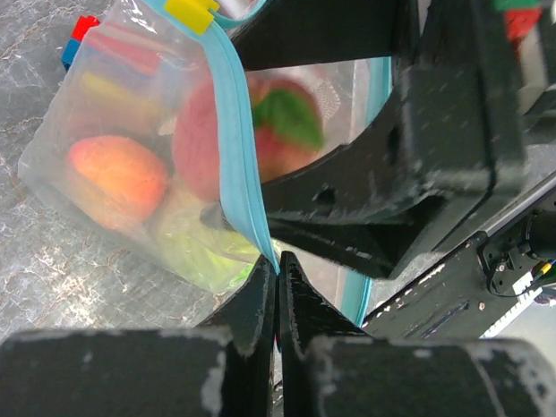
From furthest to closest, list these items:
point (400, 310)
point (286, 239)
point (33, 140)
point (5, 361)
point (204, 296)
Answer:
1. point (400, 310)
2. point (204, 296)
3. point (33, 140)
4. point (286, 239)
5. point (5, 361)

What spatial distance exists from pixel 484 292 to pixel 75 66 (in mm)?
507

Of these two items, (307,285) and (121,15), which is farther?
(121,15)

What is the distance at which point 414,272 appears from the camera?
44.7cm

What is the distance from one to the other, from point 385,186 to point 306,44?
95 mm

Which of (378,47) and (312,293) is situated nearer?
(312,293)

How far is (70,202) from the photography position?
31.7 cm

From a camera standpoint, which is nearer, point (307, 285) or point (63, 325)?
point (307, 285)

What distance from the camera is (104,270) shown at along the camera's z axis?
1.073 ft

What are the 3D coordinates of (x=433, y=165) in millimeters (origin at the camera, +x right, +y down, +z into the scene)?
(37, -10, 92)

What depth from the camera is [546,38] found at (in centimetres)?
10.4

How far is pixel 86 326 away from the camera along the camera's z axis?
1.058ft

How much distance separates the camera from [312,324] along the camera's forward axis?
83 mm

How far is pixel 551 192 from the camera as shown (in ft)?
1.721

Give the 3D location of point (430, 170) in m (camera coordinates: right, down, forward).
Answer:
(0.037, -0.009, 0.092)

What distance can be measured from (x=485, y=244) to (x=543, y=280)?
0.121 meters

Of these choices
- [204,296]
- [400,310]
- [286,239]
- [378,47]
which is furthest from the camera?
[400,310]

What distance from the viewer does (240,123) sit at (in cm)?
12.0

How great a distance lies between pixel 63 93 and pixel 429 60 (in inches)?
11.62

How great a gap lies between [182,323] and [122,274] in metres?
0.069

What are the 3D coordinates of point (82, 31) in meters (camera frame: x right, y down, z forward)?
(-0.147, -0.133, 0.292)

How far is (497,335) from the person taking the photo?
50.1 centimetres

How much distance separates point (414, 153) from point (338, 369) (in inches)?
2.84
